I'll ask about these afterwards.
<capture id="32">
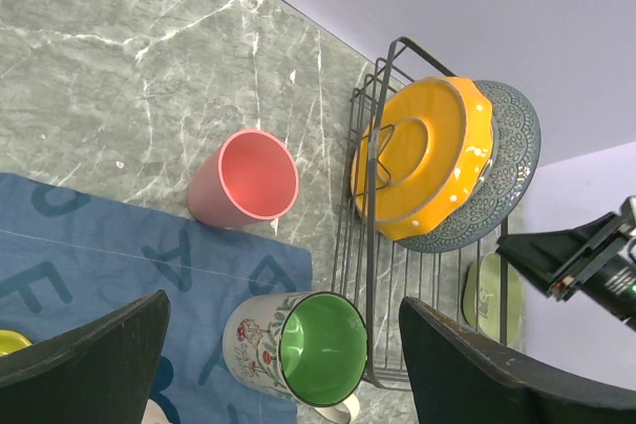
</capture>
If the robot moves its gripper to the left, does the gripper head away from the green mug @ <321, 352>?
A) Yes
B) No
A) Yes
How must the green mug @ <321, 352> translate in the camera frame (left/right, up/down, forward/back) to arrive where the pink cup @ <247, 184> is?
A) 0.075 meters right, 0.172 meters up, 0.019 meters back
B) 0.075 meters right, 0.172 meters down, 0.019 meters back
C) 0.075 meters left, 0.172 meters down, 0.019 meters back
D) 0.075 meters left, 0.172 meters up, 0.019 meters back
D) 0.075 meters left, 0.172 meters up, 0.019 meters back
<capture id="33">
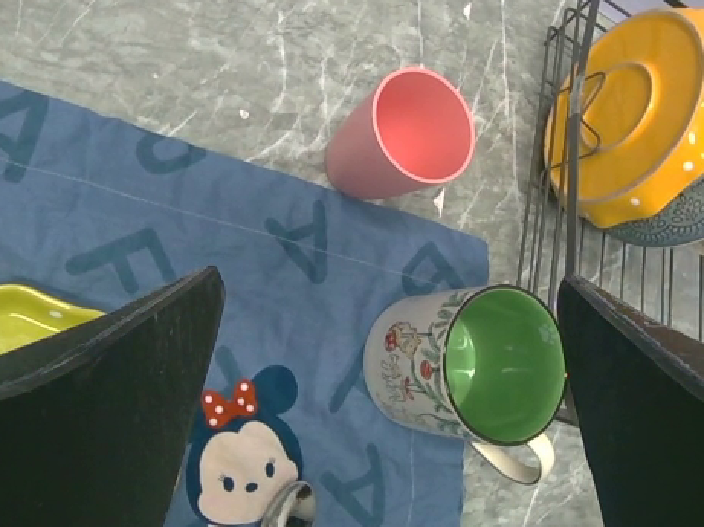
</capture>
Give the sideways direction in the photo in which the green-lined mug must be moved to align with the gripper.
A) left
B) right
A) left
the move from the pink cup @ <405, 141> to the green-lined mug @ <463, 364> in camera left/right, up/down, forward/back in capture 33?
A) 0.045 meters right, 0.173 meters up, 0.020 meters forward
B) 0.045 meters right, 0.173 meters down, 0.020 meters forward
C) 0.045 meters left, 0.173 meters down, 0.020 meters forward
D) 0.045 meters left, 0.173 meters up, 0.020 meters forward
B) 0.045 meters right, 0.173 meters down, 0.020 meters forward
